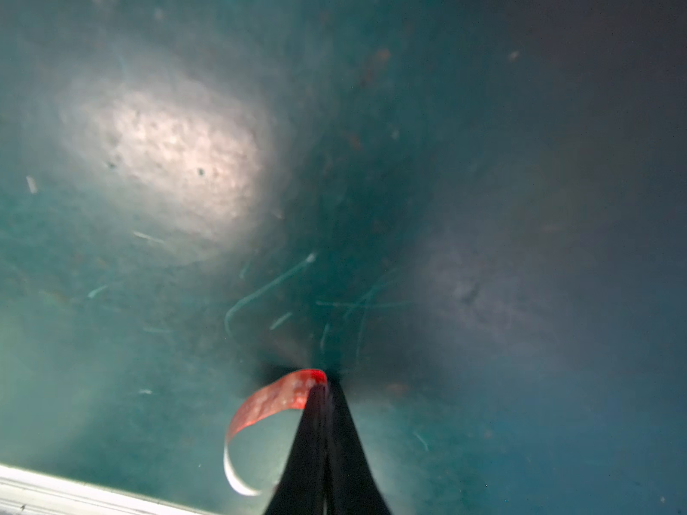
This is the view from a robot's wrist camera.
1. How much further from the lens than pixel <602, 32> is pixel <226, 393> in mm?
49 mm.
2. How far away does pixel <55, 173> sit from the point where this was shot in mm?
55 mm.
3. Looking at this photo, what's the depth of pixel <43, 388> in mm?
94 mm.
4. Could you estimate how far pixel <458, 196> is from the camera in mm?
62 mm.
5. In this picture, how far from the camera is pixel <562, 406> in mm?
103 mm.
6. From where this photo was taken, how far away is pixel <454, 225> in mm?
65 mm.
